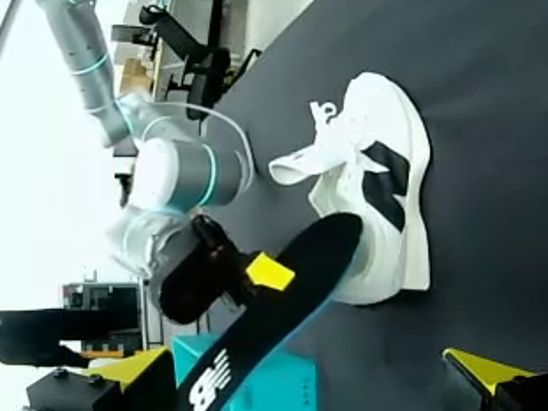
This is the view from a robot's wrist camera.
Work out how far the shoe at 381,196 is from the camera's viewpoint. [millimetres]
Approximately 386 mm

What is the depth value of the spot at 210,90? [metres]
Approximately 2.579 m

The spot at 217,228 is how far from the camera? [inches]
Approximately 15.6 in

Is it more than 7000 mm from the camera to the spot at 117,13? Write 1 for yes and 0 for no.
0

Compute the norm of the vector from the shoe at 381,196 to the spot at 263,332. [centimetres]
Approximately 19.1 cm

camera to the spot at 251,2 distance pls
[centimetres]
Approximately 323.5 cm

